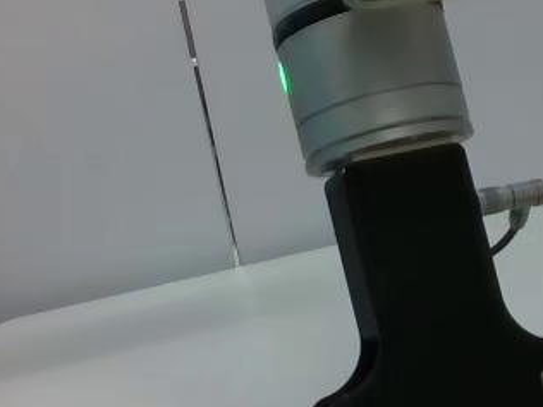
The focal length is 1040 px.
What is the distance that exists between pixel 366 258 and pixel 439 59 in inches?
2.43

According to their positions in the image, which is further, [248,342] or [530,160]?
[530,160]

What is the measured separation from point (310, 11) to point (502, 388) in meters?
0.121

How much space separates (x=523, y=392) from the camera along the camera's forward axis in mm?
295

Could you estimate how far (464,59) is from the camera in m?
0.830

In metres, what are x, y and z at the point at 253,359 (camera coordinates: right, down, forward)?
(-0.011, 0.095, 0.633)

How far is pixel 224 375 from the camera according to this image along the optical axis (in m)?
0.618

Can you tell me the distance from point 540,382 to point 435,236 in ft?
0.173

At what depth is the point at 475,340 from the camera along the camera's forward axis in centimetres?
29.3

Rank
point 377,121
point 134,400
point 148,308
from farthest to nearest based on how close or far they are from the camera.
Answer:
point 148,308, point 134,400, point 377,121

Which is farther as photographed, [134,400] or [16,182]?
[16,182]

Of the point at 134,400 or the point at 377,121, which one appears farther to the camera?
the point at 134,400

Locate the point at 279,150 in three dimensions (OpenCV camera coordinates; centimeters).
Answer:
(0.6, -4.2, 82.9)

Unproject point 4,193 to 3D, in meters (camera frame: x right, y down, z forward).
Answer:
(-0.198, -0.007, 0.809)

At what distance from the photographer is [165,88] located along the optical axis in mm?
807

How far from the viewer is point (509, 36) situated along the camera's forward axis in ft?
2.723

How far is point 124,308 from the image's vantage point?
2.564 ft

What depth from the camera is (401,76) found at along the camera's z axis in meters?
0.292

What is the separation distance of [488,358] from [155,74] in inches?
21.68

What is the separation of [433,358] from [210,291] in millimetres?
503

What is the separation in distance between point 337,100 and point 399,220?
1.52 inches

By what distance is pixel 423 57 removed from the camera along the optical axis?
0.971 ft

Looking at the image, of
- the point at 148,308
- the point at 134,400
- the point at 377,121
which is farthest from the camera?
the point at 148,308
